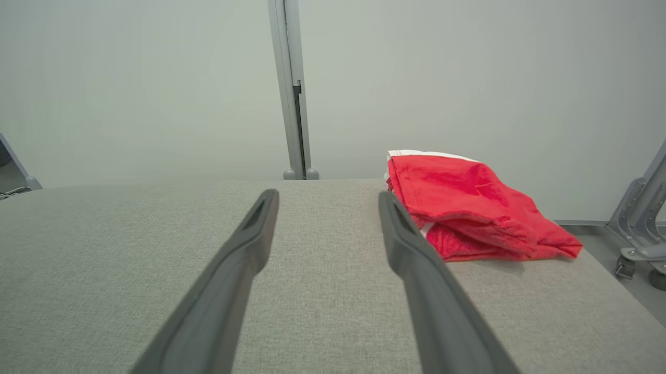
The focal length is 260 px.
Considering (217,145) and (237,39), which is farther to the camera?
(217,145)

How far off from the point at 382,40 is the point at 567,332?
0.609 m

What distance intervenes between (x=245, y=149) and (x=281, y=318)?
60.2 cm

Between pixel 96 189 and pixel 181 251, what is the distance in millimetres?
368

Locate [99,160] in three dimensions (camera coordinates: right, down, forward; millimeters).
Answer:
(-761, -77, 814)

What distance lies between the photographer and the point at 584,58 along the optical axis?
566 millimetres

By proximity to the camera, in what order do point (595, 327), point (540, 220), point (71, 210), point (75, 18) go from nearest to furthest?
point (595, 327) → point (540, 220) → point (71, 210) → point (75, 18)

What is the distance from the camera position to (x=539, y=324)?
0.228 meters

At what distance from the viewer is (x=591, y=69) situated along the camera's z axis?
57.4cm

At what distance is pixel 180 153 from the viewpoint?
778 mm

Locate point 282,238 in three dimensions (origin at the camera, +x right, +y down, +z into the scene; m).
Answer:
(-0.063, 0.070, 0.328)

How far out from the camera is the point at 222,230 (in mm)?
347

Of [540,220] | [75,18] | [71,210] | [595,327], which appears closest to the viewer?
[595,327]

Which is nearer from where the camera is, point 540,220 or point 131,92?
point 540,220

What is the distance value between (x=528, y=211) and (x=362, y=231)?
0.230 m

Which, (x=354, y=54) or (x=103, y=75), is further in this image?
(x=103, y=75)

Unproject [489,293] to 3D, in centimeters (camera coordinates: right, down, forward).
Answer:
(16.0, 11.2, 25.6)

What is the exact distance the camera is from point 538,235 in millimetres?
293

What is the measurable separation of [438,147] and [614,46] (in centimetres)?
44.3

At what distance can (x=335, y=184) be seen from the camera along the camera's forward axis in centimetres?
46.7

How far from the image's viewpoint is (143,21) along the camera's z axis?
23.81 inches

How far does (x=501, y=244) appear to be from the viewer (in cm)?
26.5

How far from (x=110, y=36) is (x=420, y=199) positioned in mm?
842
